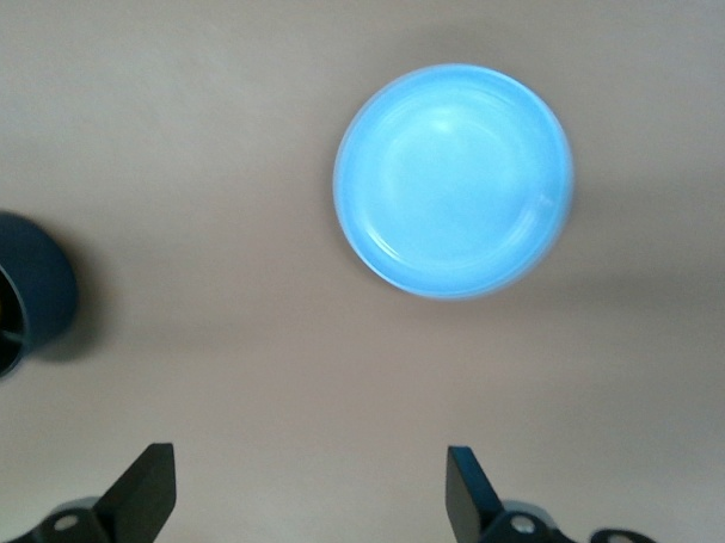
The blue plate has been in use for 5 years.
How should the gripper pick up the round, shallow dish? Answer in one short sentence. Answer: Grip it gently by the rim and keep it level as you lift.
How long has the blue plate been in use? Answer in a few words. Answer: 5 years
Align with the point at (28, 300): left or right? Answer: Left.
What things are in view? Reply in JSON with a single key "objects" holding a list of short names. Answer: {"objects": ["light blue plate", "dark blue cup-like container", "black gripper fingers", "beige surface"]}
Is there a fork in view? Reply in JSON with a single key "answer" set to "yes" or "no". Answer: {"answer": "no"}
